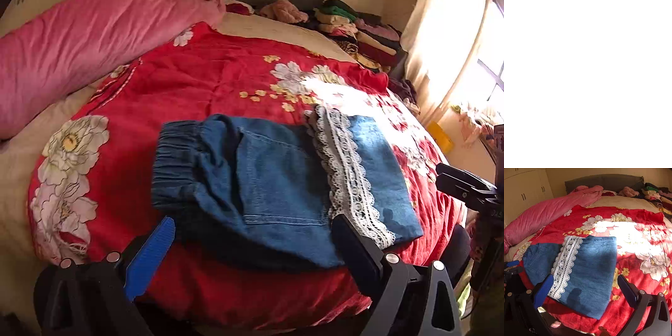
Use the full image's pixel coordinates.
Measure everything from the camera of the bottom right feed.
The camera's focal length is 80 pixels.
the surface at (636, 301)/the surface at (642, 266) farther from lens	surface at (642, 266)
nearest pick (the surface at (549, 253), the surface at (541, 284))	surface at (541, 284)
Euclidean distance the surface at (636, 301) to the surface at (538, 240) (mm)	492
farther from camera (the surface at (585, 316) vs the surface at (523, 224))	surface at (523, 224)
